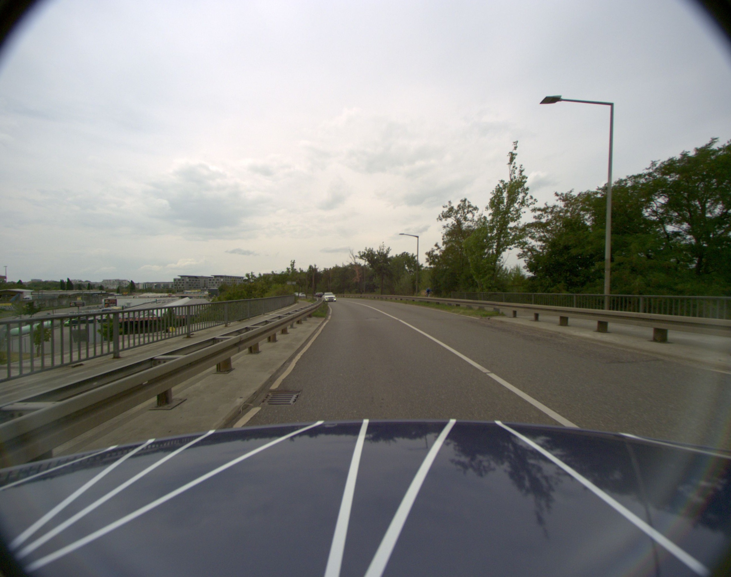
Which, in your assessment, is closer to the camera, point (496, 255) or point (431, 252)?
point (496, 255)

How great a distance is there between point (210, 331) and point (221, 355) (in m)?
6.11

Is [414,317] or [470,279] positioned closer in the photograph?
[414,317]

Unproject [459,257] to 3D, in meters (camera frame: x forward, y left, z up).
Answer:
(23.37, -8.46, 3.07)

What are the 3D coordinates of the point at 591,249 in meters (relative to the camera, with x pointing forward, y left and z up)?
(11.51, -10.06, 1.86)

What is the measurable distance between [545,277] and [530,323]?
913 cm

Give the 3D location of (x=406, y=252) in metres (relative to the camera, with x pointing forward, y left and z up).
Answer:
(69.61, -10.62, 10.63)

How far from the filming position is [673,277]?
10.6 m

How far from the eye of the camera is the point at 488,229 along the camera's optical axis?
17.5m

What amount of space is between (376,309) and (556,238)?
514 inches

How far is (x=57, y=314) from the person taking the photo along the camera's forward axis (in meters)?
68.1

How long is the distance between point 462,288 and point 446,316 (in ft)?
39.4

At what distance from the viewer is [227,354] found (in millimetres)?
4046

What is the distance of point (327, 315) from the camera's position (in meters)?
16.7

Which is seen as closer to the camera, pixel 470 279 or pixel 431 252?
pixel 470 279

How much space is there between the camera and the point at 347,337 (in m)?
9.07

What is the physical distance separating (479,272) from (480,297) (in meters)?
1.84

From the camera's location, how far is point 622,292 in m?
10.1

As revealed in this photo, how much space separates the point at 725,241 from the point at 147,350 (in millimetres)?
20511

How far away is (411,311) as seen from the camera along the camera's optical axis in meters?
16.7

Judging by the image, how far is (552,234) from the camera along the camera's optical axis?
20.0m

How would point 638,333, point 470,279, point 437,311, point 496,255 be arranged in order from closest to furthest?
point 638,333 < point 437,311 < point 496,255 < point 470,279

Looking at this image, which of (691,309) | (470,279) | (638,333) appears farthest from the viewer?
(470,279)
